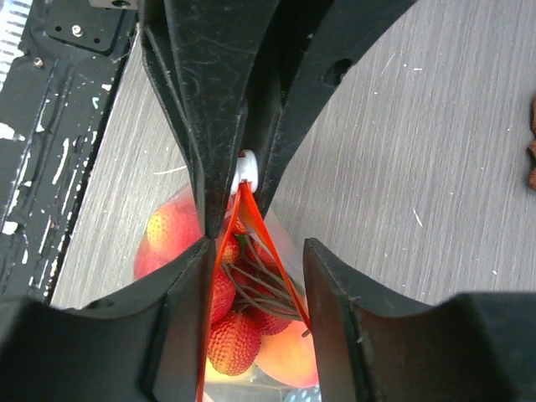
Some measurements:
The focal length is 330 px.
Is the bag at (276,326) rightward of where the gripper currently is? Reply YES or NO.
YES.

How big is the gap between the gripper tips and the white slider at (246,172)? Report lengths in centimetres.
Around 4.8cm.

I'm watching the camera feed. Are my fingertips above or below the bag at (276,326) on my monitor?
Above.

